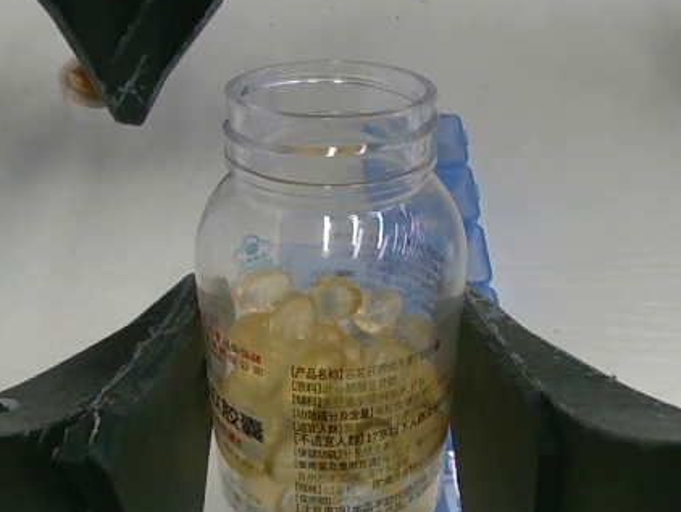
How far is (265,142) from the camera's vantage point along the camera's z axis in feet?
0.30

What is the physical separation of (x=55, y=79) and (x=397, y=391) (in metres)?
0.31

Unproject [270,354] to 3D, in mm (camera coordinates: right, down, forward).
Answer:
(-11, 16, 104)

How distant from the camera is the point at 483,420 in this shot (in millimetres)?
109

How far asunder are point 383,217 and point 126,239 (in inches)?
8.51

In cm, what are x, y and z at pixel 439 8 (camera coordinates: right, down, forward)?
(5.5, -13.8, 34.5)

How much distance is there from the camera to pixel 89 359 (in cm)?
9.4

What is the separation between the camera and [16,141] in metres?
0.32

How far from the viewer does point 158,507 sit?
0.10 metres

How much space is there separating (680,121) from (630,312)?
0.348 ft

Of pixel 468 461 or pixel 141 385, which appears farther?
pixel 468 461

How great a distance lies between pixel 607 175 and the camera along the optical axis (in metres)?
0.28

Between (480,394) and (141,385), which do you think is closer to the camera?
(141,385)

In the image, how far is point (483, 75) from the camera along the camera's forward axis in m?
0.32

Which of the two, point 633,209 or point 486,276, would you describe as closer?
point 486,276

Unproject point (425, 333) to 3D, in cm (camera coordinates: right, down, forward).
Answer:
(1.4, 1.3, 10.7)

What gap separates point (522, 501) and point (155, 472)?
5.2 centimetres

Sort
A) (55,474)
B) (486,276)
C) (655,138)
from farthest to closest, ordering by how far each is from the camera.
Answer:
(655,138), (486,276), (55,474)

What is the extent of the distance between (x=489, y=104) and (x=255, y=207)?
0.24 m

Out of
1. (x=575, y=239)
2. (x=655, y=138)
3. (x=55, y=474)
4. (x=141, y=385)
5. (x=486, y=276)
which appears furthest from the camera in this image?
(x=655, y=138)

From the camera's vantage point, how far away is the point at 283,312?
10.1 cm

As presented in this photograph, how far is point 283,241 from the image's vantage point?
98mm

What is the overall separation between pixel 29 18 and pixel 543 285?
332 millimetres
